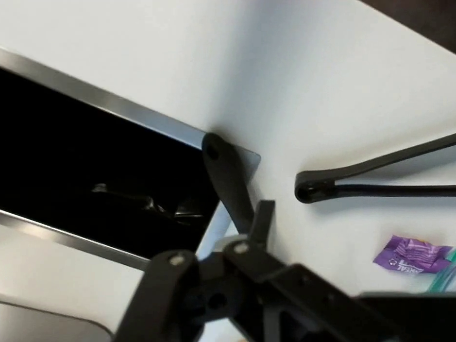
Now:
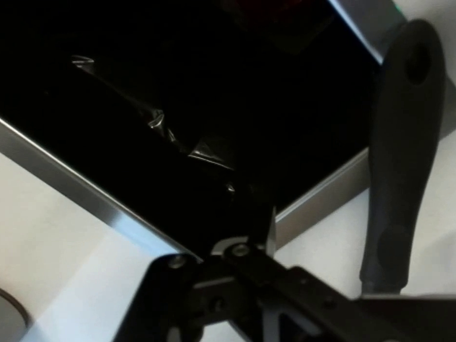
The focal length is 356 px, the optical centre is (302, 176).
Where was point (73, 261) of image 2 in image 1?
[126, 294]
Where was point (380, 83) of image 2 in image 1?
[205, 163]
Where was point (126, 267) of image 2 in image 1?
hidden
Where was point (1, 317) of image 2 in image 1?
[103, 337]
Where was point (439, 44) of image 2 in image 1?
[219, 140]
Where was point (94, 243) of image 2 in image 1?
[131, 280]
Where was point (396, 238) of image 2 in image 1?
[248, 226]
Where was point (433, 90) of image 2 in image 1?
[225, 158]
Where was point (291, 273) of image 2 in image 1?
on the gripper
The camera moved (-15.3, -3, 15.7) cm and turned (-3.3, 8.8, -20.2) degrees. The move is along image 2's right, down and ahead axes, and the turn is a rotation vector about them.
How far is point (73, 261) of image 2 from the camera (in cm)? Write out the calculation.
Same point in image 1: (126, 294)
Lens distortion: small
Without the rotation = (126, 294) rotated by (3.3, -8.8, 20.2) degrees = (25, 199)
Shift in y = 199 - 261 = -62 px
Pixels from centre = 199 - 176 = 23 px
Depth = (focal length · move down - pixels from centre · move ahead) / shift = (356 · (-3) - 23 · 15.7) / (-62) = (-1068 - 361.1) / (-62) = -1429.1 / (-62) = 23.0 cm
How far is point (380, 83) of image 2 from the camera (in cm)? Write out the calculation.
Same point in image 1: (205, 163)
Lens distortion: small
Without the rotation = (205, 163) rotated by (3.3, -8.8, 20.2) degrees = (159, 97)
Shift in x = 159 - 380 = -221 px
Pixels from centre = 159 - 302 = -143 px
Depth = (focal length · move right - pixels from centre · move ahead) / shift = (356 · (-15.3) - (-143) · 15.7) / (-221) = (-5446.8 - (-2245.1)) / (-221) = -3201.7 / (-221) = 14.5 cm
